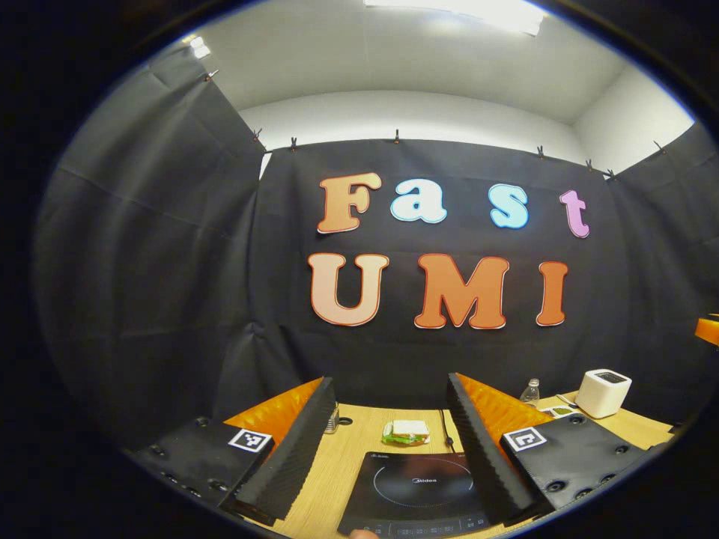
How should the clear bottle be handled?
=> Grip it gently and keep it upright
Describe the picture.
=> A fisheye view shows a black and orange two-fingered gripper over a light wooden table with several items on it, in front of a black curtain with colourful letters.
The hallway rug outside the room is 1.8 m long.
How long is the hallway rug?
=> 1.8 m
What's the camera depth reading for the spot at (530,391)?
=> approximately 18.3 inches
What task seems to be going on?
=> Possibly a gripper reaching for tabletop items
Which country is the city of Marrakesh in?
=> Marrakesh is in Morocco.
